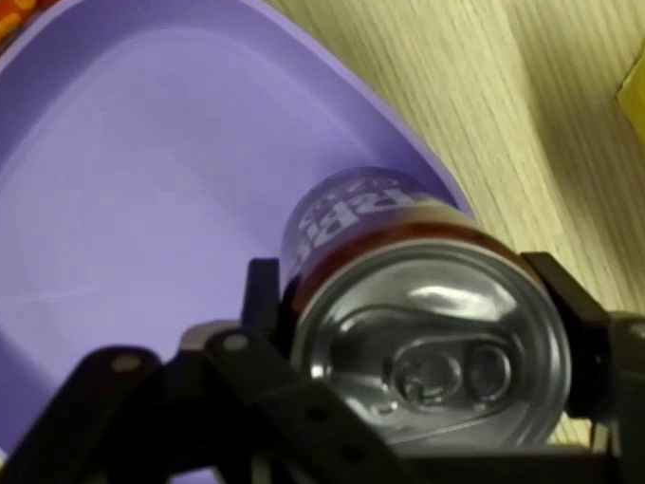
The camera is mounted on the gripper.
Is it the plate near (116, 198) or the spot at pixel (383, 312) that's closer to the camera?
the spot at pixel (383, 312)
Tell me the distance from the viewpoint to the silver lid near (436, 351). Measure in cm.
13.9 cm
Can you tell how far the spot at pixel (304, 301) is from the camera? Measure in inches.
5.5 in
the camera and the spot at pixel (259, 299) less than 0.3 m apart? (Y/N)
Y
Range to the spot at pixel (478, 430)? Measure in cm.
14.1 cm
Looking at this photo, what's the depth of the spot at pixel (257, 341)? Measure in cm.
12.3 cm
